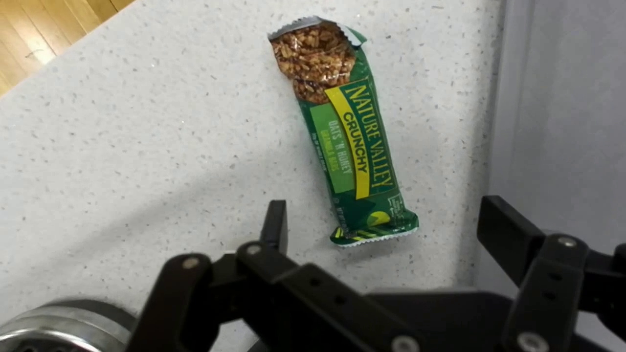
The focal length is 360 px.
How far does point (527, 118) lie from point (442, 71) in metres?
0.06

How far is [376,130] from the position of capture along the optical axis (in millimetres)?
198

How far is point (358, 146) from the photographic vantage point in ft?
0.66

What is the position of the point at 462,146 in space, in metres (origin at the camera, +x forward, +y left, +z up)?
(0.221, -0.090, 0.016)

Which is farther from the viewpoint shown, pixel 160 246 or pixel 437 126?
pixel 160 246

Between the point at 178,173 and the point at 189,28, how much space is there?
90 millimetres

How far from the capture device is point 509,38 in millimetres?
187

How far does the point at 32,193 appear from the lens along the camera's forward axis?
9.48 inches

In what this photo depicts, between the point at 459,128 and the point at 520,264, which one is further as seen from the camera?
the point at 459,128

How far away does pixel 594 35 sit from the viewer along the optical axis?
199 mm

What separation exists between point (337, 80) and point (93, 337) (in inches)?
8.62

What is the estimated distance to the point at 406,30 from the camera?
0.670ft

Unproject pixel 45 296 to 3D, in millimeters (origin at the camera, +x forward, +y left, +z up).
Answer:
(263, 200, -92)

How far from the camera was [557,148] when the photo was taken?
21.7cm

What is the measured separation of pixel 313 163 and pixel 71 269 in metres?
0.19

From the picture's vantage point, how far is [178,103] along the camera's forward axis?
22.0 cm

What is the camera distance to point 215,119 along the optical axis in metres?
0.22

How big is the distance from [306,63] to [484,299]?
0.474 feet

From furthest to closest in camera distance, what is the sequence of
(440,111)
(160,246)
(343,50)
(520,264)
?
(160,246) → (440,111) → (343,50) → (520,264)

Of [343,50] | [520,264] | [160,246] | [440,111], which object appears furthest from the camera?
[160,246]

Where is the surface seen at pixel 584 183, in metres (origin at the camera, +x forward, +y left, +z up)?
(0.222, -0.167, -0.007)

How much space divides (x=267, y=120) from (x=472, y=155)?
129mm

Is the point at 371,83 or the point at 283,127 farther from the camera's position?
the point at 283,127
